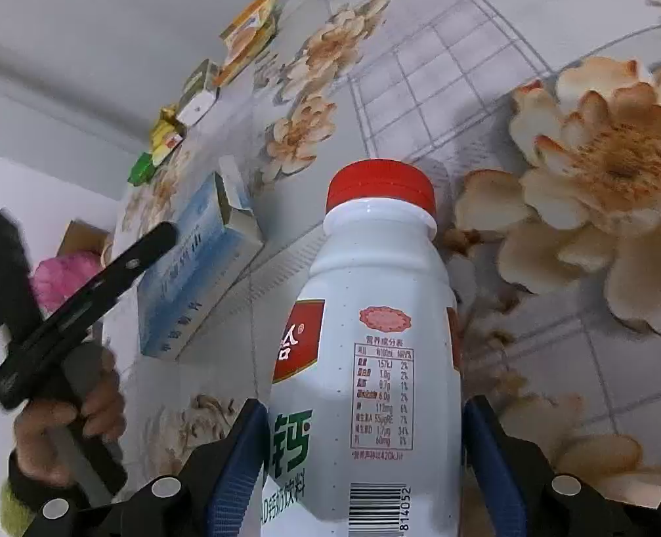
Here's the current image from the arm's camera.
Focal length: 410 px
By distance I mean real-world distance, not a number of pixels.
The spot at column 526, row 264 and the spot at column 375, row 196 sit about 55 mm from each other.
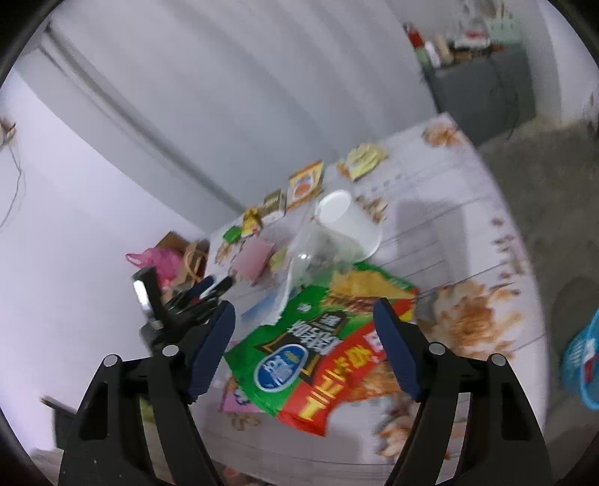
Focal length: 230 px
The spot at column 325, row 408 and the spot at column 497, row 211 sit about 351 mm from each other.
